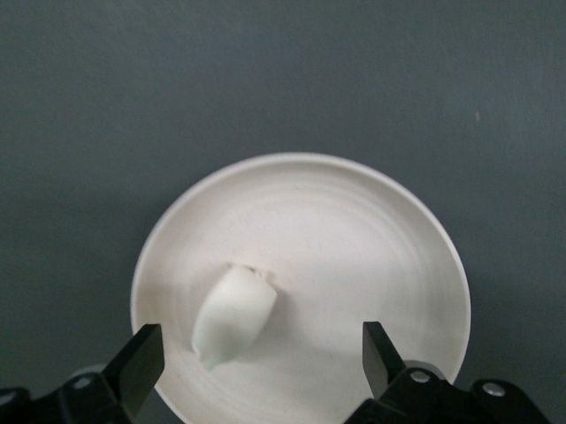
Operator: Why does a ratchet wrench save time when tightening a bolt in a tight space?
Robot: It lets you swing the handle back without taking the wrench off the bolt.
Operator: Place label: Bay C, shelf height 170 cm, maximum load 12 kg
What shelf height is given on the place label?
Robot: The label gives a shelf height of 170 cm.
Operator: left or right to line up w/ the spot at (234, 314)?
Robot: left
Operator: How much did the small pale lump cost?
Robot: I can't tell its price from a photo.
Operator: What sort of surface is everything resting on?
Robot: A plain dark grey surface
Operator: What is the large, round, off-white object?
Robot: A plate
